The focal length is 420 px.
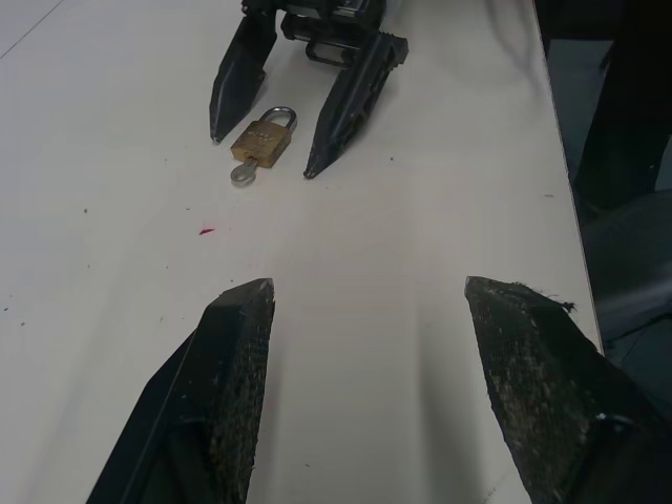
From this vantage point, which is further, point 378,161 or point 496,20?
point 496,20

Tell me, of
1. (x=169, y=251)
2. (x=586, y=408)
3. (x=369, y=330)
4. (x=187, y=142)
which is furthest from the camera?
(x=187, y=142)

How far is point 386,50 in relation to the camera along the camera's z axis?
204mm

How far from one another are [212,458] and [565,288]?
0.499 ft

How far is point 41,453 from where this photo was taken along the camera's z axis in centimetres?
15.0

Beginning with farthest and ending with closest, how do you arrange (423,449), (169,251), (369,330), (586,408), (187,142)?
(187,142), (169,251), (369,330), (423,449), (586,408)

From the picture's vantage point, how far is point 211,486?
6.2 centimetres

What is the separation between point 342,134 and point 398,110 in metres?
0.044

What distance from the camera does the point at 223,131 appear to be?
0.229 metres

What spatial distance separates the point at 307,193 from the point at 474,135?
9.2 centimetres

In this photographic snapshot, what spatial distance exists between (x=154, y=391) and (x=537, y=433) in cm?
6.4

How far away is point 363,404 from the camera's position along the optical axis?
0.479ft

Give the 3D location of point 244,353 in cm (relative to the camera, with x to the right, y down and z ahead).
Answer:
(-1.7, 1.7, 7.4)

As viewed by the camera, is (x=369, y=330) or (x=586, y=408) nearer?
(x=586, y=408)

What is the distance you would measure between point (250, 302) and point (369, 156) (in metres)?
0.146

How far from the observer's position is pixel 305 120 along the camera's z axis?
232mm

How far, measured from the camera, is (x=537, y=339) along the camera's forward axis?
0.070m

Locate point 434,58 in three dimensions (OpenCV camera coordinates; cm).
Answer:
(6.0, -12.3, 25.3)

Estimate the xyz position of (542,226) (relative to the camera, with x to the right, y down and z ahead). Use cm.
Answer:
(9.1, -1.4, 18.2)

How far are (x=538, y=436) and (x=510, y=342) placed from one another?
17 mm

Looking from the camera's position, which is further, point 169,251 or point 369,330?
point 169,251

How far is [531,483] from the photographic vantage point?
7.2 cm

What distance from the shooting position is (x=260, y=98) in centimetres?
24.8
